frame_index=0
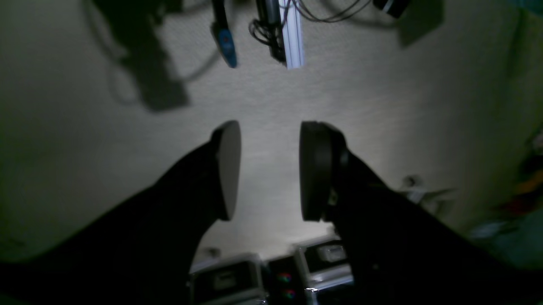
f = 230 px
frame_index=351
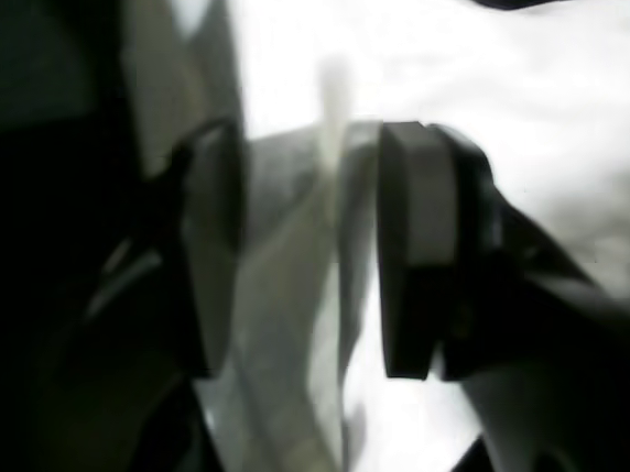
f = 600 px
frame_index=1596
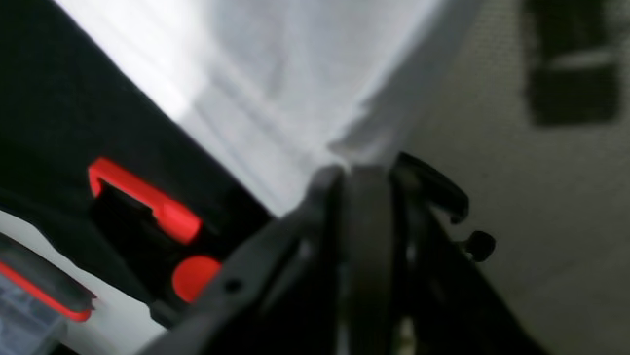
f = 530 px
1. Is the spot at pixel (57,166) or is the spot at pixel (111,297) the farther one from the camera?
The spot at pixel (111,297)
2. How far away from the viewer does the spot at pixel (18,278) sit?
40.5 cm
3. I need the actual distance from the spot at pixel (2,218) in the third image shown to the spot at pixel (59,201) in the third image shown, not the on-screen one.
10.5 cm
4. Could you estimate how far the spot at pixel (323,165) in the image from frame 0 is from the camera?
8.4 cm
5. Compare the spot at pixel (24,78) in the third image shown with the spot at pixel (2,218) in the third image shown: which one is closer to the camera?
The spot at pixel (24,78) in the third image shown
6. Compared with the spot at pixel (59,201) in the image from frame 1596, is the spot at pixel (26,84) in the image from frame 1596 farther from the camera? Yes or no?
No
